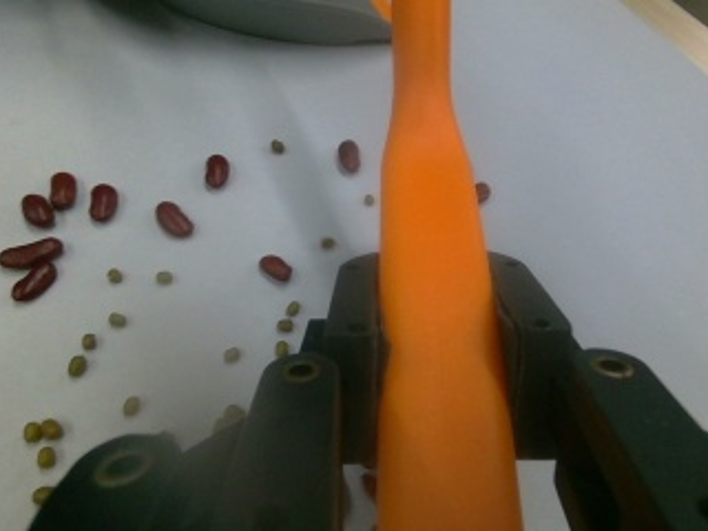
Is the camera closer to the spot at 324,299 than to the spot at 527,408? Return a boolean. false
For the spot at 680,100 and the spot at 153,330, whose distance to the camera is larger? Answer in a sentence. It's the spot at 680,100.
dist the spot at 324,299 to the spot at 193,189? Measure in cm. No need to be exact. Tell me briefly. Approximately 7 cm.
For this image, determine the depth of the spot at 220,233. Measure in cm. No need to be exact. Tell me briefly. 18 cm.
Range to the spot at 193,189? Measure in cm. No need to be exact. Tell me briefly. About 19 cm from the camera.
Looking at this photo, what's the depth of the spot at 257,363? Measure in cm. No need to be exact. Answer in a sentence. Its depth is about 15 cm.
